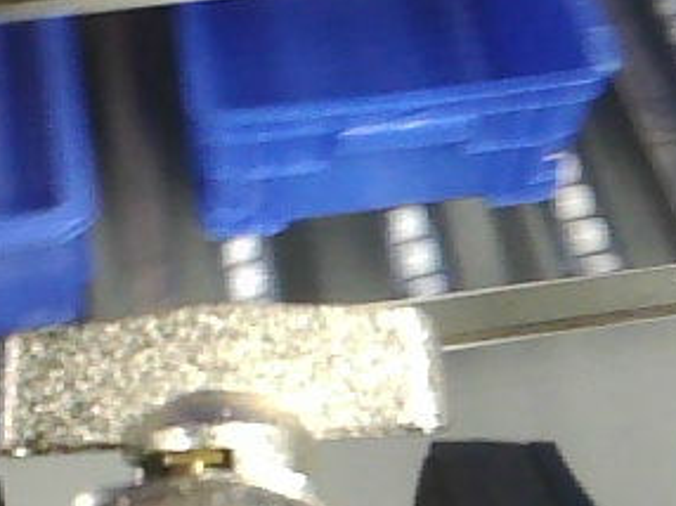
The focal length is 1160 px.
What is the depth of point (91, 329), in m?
0.14
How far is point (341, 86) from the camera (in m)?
1.02
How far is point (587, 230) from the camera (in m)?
1.11
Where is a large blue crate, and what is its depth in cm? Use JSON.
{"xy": [398, 69], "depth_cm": 102.7}
